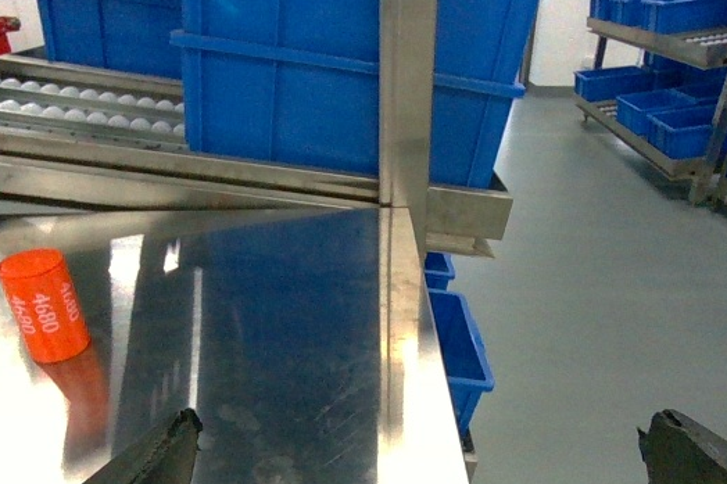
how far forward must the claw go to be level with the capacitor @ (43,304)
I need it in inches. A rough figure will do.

Approx. 11 in

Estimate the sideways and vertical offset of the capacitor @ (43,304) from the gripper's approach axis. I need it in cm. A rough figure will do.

27 cm to the left; 15 cm down

